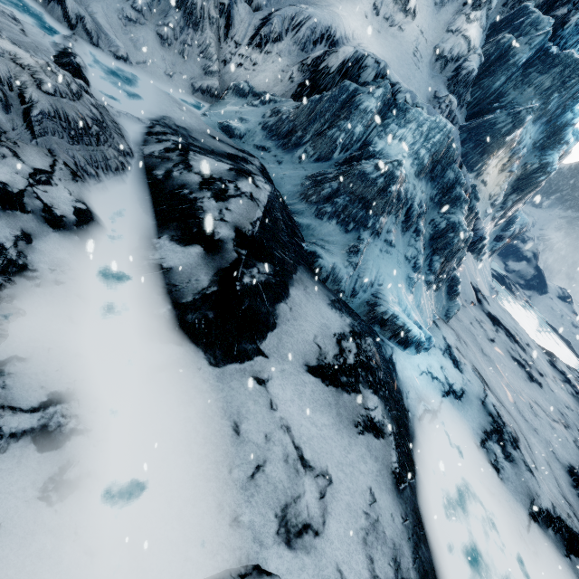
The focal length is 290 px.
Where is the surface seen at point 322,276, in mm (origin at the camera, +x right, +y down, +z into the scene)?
(929, -369, 8148)

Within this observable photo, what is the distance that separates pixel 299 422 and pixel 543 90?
96.9 ft

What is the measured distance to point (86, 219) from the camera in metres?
4.95

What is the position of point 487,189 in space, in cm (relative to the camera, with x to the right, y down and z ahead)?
(1542, -780, 2258)

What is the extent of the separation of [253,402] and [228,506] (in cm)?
138

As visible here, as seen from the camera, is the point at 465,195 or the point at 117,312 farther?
the point at 465,195

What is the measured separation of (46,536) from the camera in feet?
9.16

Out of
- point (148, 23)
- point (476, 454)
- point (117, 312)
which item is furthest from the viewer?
point (148, 23)

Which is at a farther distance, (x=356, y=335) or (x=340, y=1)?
(x=340, y=1)

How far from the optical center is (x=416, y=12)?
18.2 metres

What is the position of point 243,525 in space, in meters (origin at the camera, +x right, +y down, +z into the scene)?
(-0.59, 3.03, 3.72)

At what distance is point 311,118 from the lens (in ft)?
36.0

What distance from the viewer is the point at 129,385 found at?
4109mm

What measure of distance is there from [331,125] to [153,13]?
24.4ft

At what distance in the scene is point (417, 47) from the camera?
60.5ft

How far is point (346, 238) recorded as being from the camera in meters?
9.56

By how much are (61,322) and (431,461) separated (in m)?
8.15

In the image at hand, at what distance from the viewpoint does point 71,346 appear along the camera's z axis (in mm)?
3902

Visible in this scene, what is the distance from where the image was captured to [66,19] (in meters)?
8.42

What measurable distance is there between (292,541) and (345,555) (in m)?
0.84

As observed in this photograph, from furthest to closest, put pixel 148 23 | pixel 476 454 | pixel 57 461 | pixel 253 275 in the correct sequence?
1. pixel 148 23
2. pixel 476 454
3. pixel 253 275
4. pixel 57 461

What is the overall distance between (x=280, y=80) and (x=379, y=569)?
50.5ft

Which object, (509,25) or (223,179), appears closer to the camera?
(223,179)
